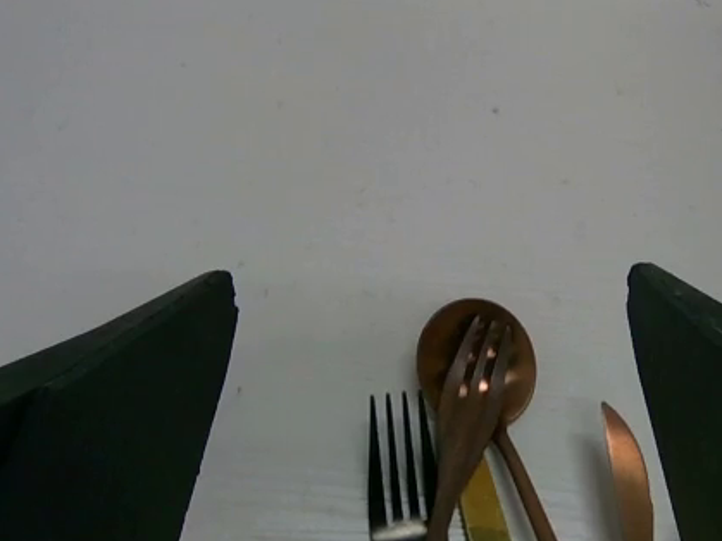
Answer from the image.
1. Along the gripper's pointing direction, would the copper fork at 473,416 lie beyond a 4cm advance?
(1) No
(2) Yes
1
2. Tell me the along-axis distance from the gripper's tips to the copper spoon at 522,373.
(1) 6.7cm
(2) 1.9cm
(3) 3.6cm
3
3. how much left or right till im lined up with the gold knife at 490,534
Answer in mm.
17mm to the right
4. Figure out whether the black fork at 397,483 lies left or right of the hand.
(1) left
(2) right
1
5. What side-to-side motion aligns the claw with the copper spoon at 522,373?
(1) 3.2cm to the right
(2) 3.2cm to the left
1
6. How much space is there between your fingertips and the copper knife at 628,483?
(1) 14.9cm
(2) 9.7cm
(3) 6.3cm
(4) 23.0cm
1
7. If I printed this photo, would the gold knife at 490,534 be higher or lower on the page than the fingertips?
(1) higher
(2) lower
2
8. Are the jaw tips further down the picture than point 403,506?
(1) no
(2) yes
1
